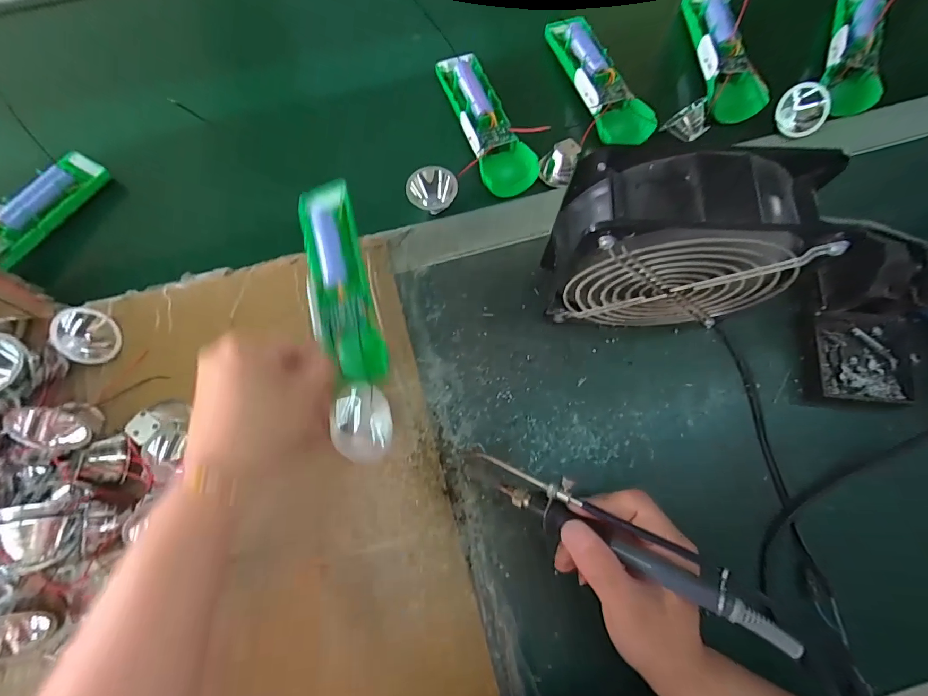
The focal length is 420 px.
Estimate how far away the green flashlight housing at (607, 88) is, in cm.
40.1
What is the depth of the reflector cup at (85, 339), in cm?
33.7
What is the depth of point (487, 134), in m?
0.383
